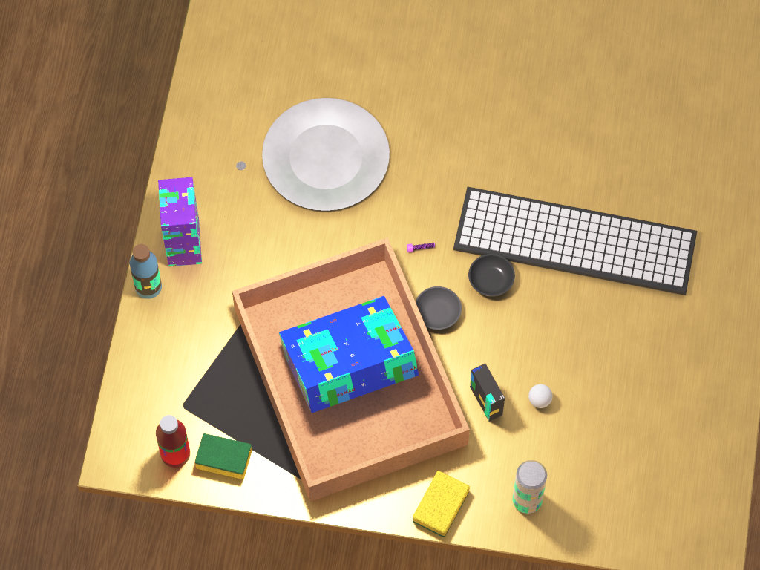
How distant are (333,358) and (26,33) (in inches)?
65.96

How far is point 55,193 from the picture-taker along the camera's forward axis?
526.6cm

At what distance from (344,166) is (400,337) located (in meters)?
0.420

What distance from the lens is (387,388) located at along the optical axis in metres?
4.202

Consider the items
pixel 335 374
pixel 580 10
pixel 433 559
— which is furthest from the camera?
pixel 433 559

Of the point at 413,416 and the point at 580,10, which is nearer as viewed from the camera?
the point at 413,416

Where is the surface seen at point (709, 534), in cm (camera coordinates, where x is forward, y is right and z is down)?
(409.1, 57.7, 43.6)

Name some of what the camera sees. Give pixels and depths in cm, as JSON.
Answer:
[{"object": "bottle", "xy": [173, 441], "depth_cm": 404.2}, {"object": "can", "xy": [529, 486], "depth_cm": 398.7}]

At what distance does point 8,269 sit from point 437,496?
1.489 m

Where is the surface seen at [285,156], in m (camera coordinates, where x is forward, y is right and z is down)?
(4.395, -0.178, -0.241)

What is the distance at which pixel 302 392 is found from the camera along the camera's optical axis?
414.0cm

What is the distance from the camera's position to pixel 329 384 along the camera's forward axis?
160.78 inches

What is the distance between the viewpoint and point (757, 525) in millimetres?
4939

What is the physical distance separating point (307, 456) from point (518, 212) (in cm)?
61.4

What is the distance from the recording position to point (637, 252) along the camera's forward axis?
4.300 meters

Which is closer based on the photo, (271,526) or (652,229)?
(652,229)

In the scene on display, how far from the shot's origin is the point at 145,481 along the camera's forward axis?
4.131m

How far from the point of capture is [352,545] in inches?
193.67
